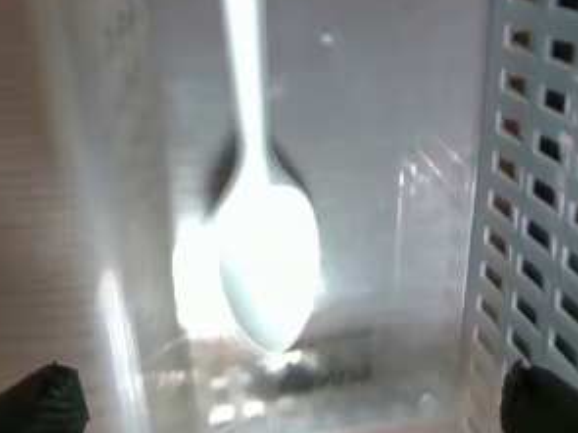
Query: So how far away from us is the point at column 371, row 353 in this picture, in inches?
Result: 9.6 in
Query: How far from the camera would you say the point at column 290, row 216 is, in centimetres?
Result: 21.1 cm
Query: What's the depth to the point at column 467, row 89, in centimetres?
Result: 20.2 cm
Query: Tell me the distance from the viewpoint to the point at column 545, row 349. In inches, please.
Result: 7.6 in
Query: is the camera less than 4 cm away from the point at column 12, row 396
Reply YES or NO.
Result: NO
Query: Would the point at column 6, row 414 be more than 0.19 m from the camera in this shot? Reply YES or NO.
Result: NO
